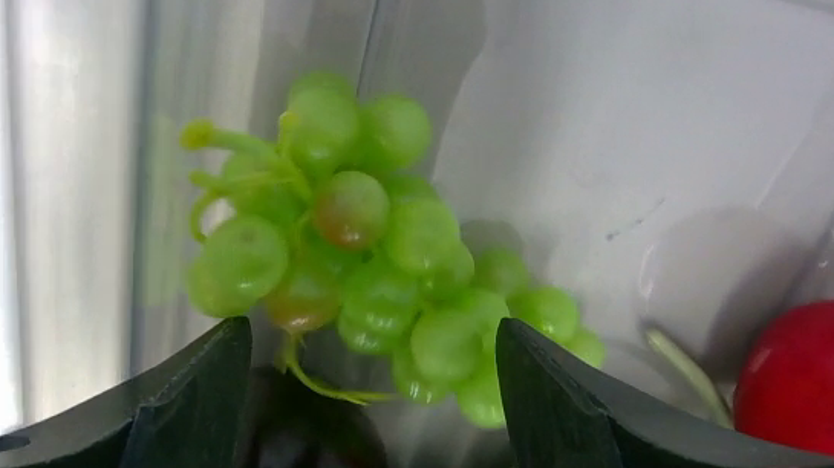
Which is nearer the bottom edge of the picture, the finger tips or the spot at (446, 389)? the spot at (446, 389)
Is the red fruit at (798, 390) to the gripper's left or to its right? right
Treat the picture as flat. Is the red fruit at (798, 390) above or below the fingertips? below
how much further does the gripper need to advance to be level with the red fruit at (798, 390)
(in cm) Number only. 1.1
